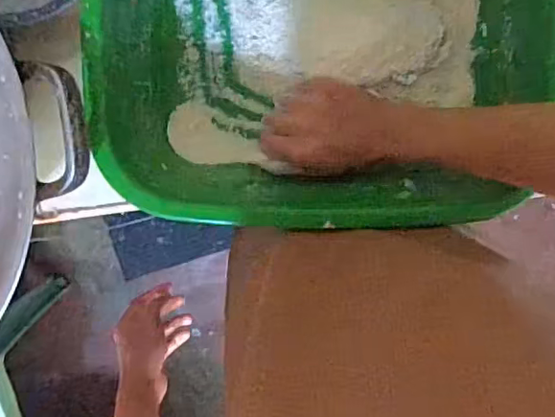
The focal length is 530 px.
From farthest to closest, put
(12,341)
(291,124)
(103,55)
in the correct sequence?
(12,341) → (291,124) → (103,55)

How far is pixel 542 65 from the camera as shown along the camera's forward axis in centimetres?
42.1

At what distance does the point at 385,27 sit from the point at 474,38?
0.326 ft

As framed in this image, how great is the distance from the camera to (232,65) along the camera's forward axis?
53.0 cm

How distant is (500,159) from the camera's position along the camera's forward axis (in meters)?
0.403

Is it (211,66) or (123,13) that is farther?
(211,66)

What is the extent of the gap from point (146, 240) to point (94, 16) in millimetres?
1058

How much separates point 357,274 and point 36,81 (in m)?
0.275

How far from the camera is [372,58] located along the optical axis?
491 millimetres

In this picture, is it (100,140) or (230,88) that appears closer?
(100,140)

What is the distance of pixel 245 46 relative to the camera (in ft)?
1.723

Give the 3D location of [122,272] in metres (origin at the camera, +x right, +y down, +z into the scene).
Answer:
(-0.391, 0.156, 1.443)

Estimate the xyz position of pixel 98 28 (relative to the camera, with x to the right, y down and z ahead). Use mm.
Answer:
(-139, -142, 419)

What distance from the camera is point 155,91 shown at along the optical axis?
51.0 centimetres

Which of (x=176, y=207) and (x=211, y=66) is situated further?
(x=211, y=66)

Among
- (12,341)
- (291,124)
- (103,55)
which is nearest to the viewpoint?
(103,55)

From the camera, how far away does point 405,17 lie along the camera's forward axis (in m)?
0.487

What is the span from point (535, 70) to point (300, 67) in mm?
212

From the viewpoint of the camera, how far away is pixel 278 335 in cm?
35.6

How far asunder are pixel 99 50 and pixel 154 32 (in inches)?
3.55

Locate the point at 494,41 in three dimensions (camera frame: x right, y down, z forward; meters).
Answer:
(0.211, -0.162, 0.488)

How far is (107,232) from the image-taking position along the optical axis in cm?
141.9

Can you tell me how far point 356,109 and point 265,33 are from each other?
0.426 ft
